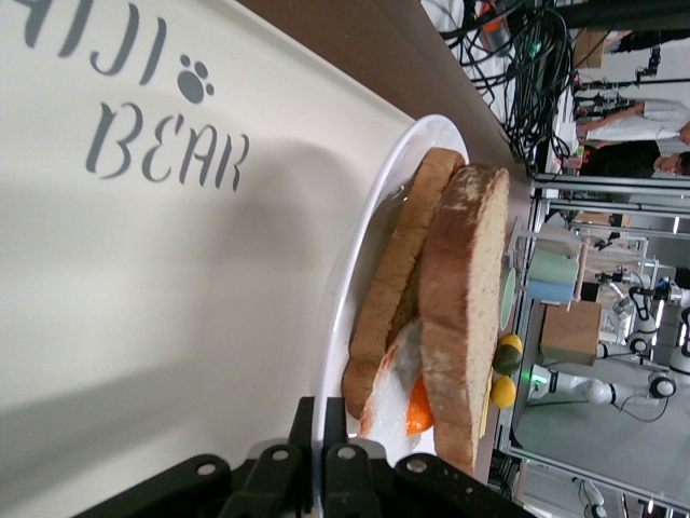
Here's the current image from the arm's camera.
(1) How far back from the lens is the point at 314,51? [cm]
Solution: 25.9
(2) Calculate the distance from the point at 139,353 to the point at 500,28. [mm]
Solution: 632
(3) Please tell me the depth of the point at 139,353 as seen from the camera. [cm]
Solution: 18.0
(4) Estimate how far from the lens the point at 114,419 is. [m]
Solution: 0.173
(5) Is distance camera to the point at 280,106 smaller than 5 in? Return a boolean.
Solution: False
